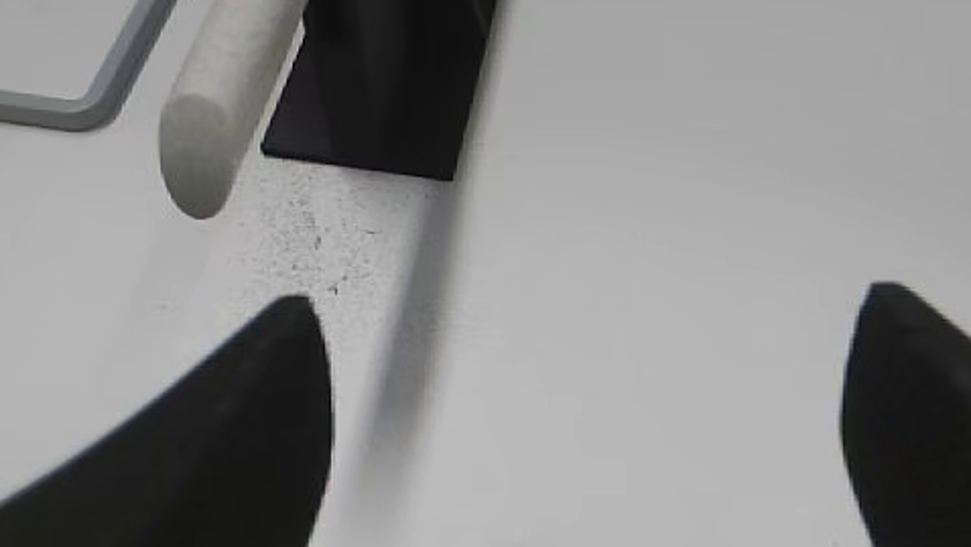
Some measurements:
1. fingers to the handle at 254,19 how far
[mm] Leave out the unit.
173
